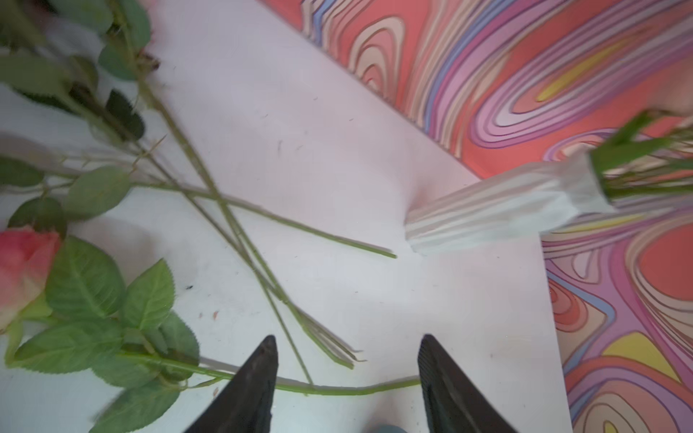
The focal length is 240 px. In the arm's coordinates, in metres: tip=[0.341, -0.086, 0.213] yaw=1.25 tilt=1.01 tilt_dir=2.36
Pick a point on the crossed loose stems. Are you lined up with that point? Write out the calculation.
Crossed loose stems: at (240, 233)
Going straight down, the gripper lands at: (235, 332)
Gap right in the picture: about -0.011 m (measured in the arm's xy plane; from this camera angle, the point appears right of the landing spot)
Gap up in the picture: about 0.094 m
Picture right, in the arm's axes = (cos(yaw), sin(yaw)) = (cos(1.25), sin(1.25)) = (0.315, 0.949)
Picture up, in the arm's axes = (-sin(yaw), cos(yaw)) = (-0.949, 0.315)
Move = gap right * picture right + gap up * picture up = -0.011 * (0.315, 0.949) + 0.094 * (-0.949, 0.315) = (-0.093, 0.019) m
New position = tip + move = (0.341, -0.086) + (-0.093, 0.019) = (0.248, -0.067) m
Distance to move = sqrt((-0.093)^2 + 0.019^2) = 0.095 m
Lined up (within 0.02 m)? 0.095 >= 0.02, so no
